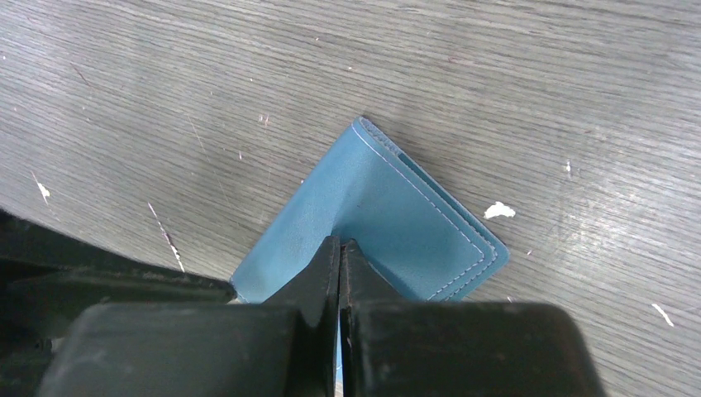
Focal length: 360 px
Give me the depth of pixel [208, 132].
The z-distance from the camera to pixel [208, 132] is 173 millimetres.
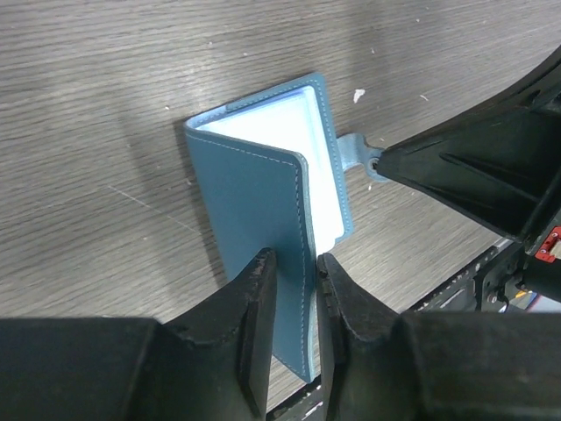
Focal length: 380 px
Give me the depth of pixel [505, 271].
The z-distance from the camera to pixel [505, 271] is 399 millimetres.
